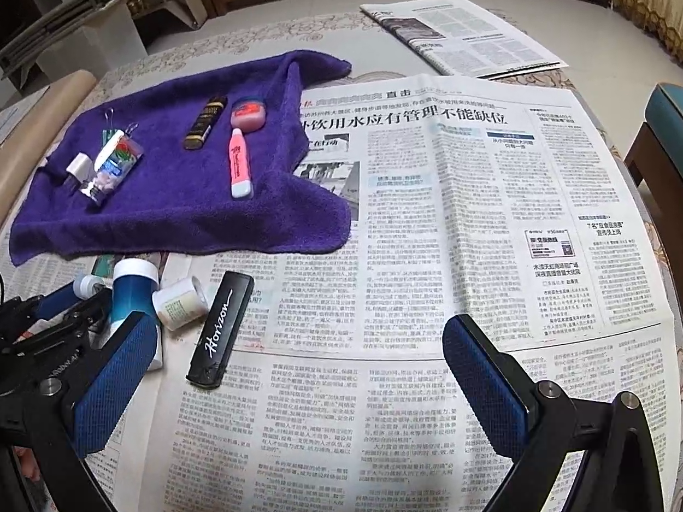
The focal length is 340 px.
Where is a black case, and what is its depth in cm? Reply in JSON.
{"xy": [220, 327], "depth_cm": 20.0}
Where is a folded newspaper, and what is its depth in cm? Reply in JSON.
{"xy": [463, 37], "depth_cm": 35.8}
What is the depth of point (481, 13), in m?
0.40
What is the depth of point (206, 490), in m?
0.15
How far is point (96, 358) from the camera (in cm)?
7.5
